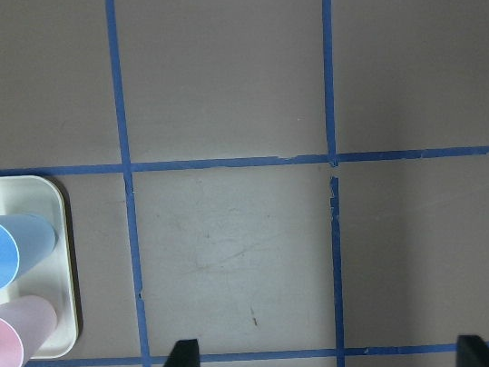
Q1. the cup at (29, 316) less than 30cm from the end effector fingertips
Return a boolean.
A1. False

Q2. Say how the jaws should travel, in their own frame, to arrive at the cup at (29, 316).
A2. Left 30.6cm, down 11.0cm, forward 29.0cm

